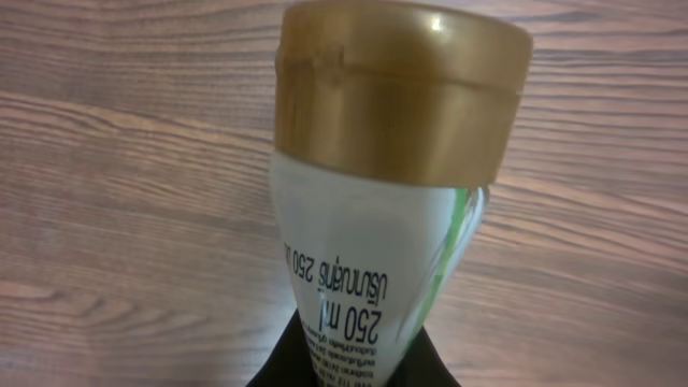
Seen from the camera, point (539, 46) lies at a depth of 9.6 inches.
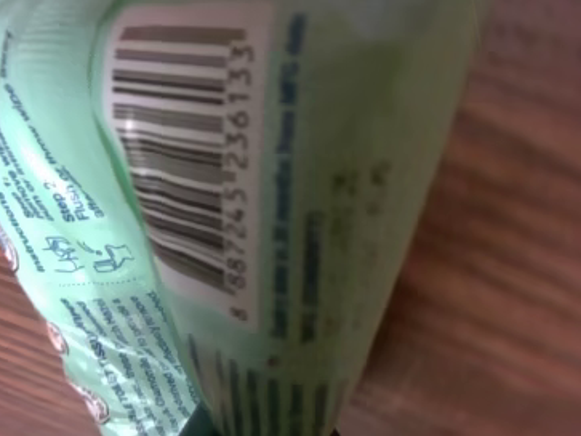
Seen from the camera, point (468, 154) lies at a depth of 4.1 inches.
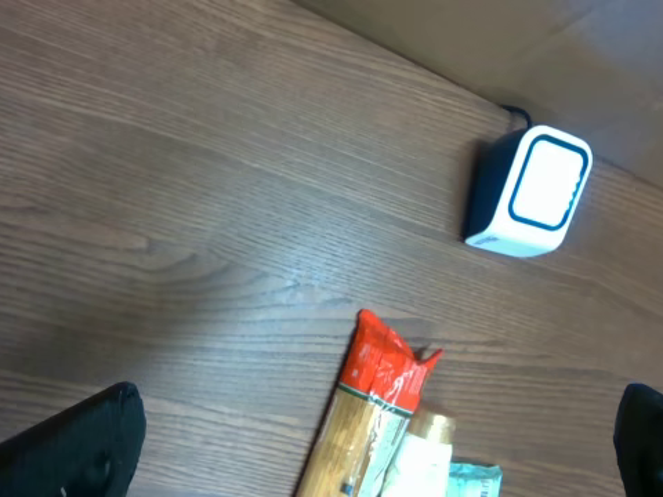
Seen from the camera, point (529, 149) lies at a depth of 15.9 inches.
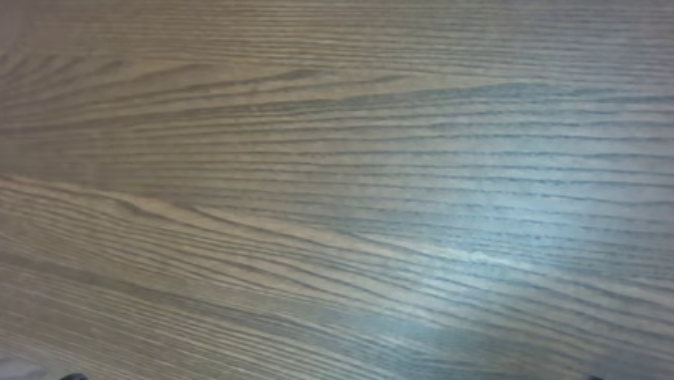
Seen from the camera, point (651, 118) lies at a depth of 12.8 inches.
